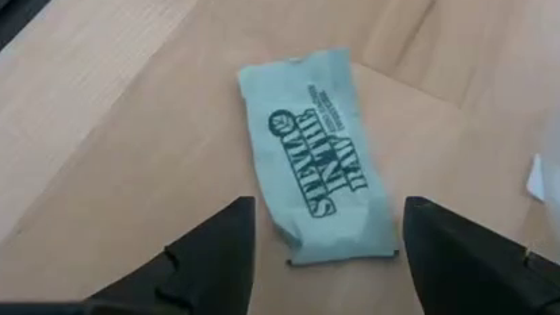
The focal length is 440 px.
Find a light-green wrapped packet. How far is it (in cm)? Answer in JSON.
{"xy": [313, 157], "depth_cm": 11.9}
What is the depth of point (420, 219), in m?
0.095
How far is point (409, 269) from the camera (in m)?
0.108
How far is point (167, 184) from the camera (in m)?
0.118
